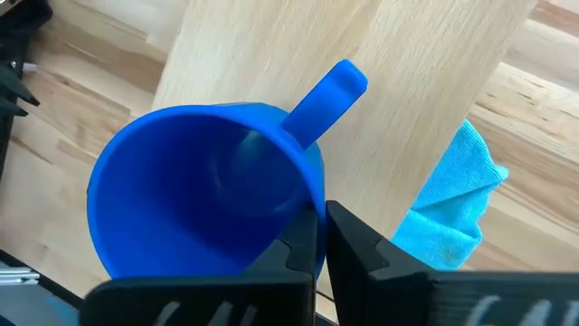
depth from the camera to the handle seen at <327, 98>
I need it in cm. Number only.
10.4
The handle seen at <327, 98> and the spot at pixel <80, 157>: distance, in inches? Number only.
17.8
